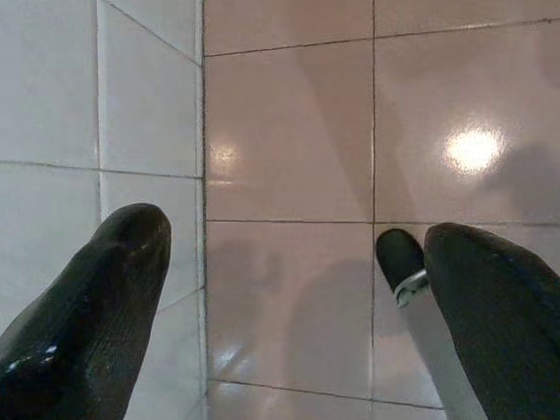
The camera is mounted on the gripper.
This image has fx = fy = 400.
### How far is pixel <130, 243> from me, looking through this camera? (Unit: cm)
Around 8.0 cm.

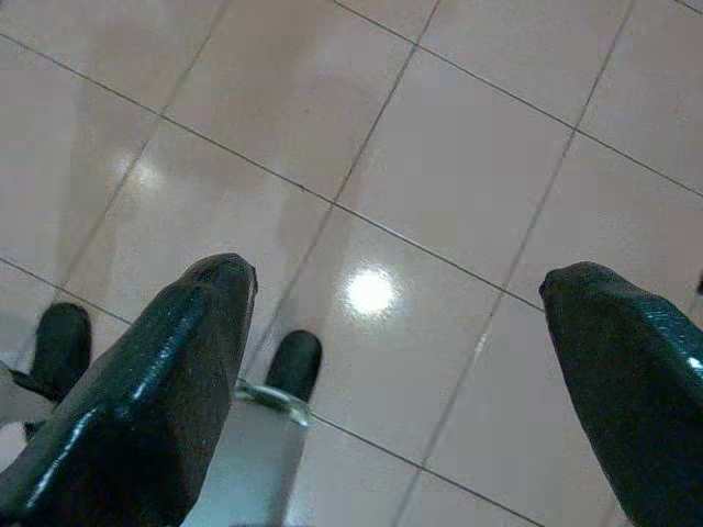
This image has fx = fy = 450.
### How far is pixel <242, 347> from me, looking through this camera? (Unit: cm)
Around 9.4 cm.

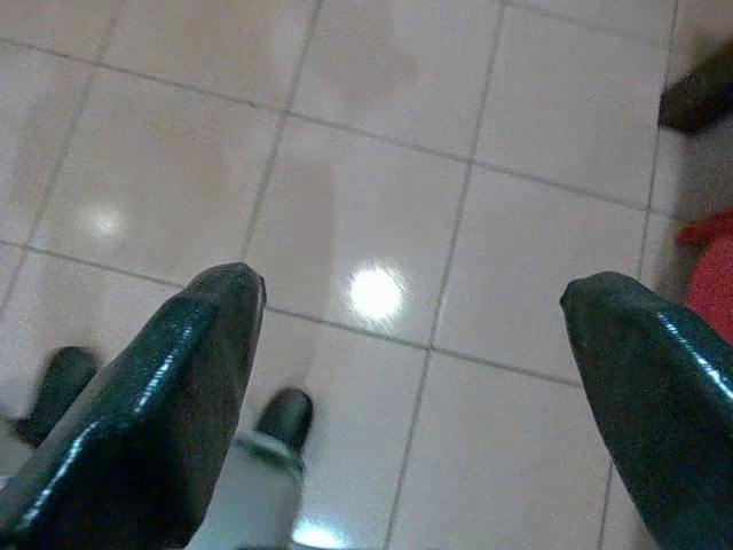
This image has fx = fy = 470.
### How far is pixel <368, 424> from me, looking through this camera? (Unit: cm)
Around 63.3 cm.

